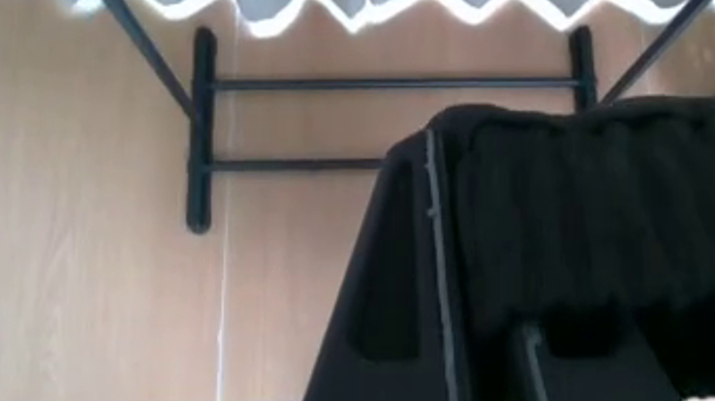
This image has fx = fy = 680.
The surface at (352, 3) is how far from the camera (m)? 1.325 metres.
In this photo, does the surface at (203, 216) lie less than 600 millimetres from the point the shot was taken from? No.
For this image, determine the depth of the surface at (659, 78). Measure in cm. 135.7 centimetres.
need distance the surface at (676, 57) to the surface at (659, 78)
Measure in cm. 6.5 centimetres.
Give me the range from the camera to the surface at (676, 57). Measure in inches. 54.0 inches.
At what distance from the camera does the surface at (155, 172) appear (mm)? 1341 millimetres.
